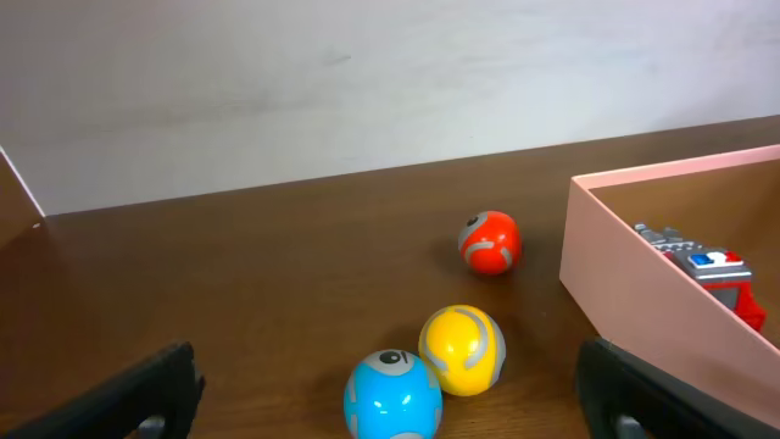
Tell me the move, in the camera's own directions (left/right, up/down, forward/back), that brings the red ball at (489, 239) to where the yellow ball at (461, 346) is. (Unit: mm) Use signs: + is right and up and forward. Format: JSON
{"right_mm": -42, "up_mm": -62, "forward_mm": -102}
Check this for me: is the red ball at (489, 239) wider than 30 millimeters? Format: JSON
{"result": true}
